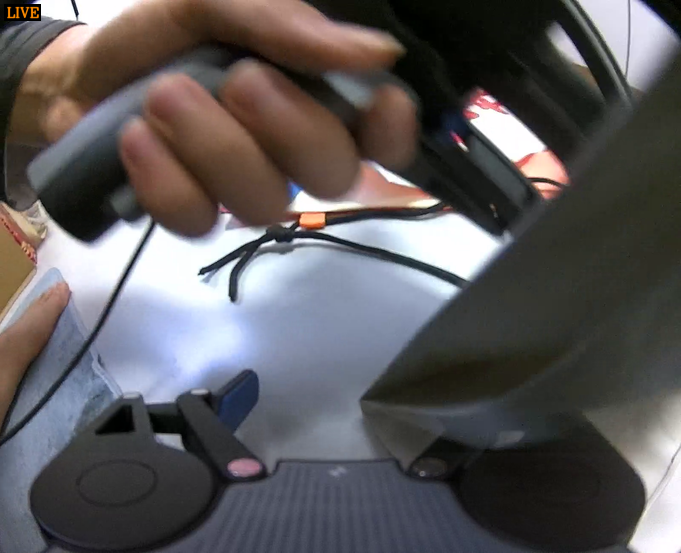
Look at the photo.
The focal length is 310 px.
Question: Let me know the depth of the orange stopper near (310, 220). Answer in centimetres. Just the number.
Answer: 26.2

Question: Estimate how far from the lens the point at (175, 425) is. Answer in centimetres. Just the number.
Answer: 7.8

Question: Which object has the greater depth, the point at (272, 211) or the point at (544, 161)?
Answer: point at (544, 161)

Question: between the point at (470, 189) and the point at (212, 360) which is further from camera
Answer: point at (212, 360)

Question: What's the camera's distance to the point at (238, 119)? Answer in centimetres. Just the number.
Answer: 7.4

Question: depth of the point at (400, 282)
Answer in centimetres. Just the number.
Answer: 23.5

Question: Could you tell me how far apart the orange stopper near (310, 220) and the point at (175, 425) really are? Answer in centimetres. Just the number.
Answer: 21.2

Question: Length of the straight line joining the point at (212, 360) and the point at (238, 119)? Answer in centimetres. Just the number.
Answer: 18.3

